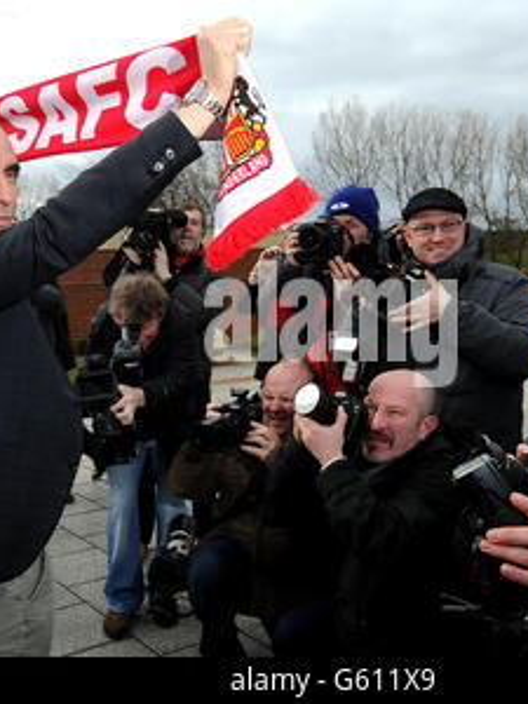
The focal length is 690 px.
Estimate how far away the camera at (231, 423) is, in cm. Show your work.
Opposite edges: (202, 448), (259, 392)
Real span ~ 30.5 cm
Span in pixels = sqrt((259 - 202)**2 + (448 - 392)**2) = 80 px
Depth = focal length * real span / span in pixels = 690 * 30.5 / 80 = 263.1 cm
